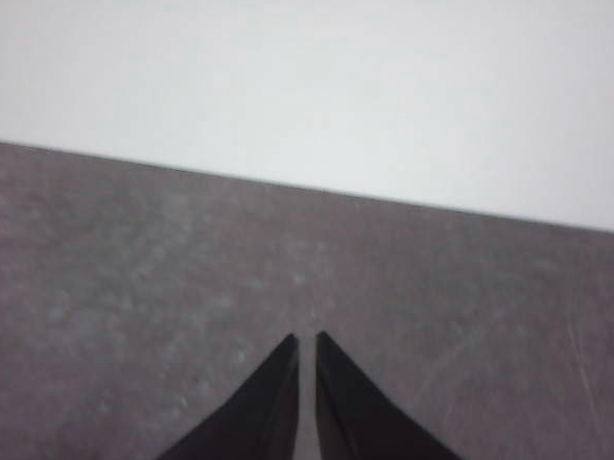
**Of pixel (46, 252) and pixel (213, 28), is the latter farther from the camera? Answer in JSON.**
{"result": true}

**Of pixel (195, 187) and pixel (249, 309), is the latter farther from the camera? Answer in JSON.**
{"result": false}

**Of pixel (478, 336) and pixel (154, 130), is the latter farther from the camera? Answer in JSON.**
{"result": true}

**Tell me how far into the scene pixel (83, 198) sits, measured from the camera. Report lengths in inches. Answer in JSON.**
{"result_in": 24.4}

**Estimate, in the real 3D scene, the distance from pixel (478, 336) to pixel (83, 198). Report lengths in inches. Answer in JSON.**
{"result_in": 20.1}

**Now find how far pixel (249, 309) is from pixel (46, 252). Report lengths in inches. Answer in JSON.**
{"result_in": 9.0}

